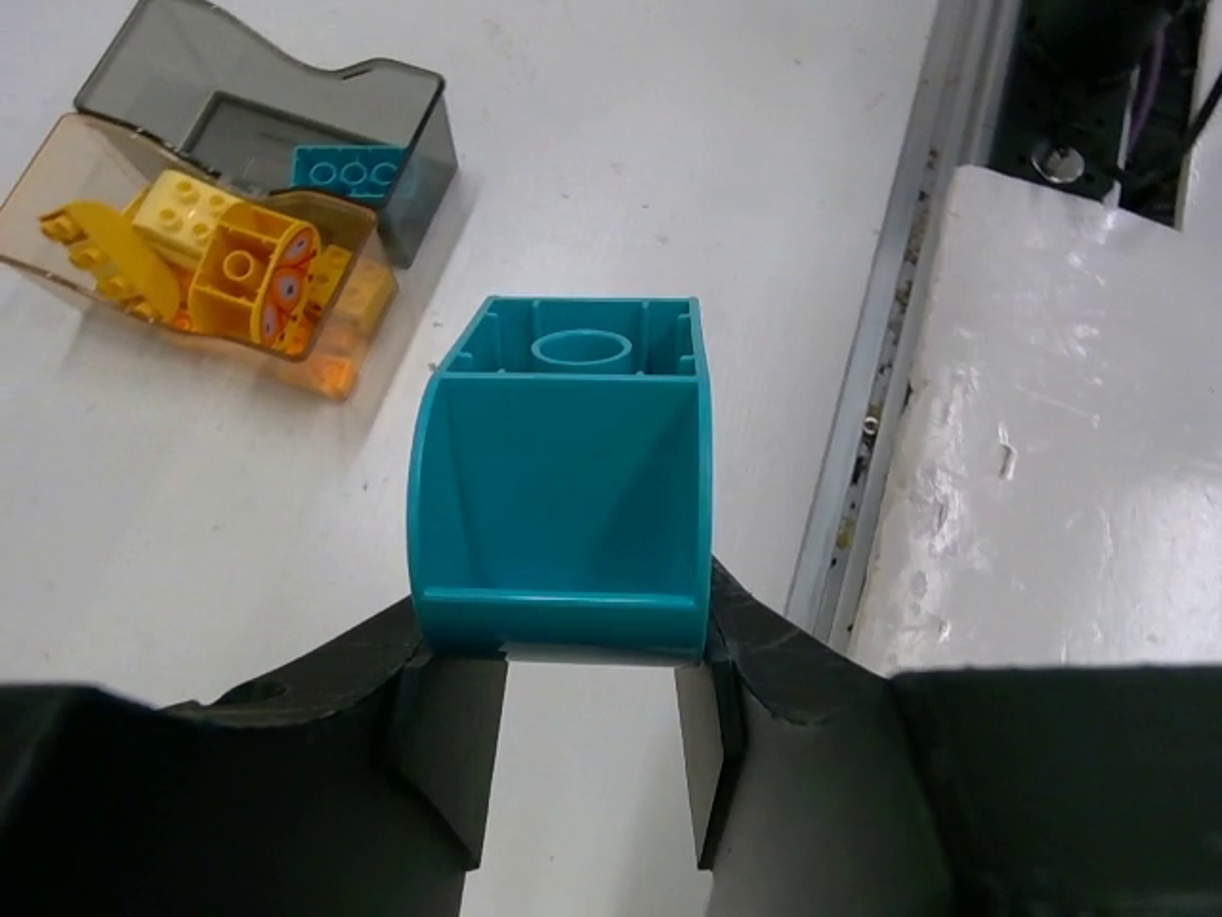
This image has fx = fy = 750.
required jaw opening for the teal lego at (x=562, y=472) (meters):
0.033
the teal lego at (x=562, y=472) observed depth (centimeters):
8.8
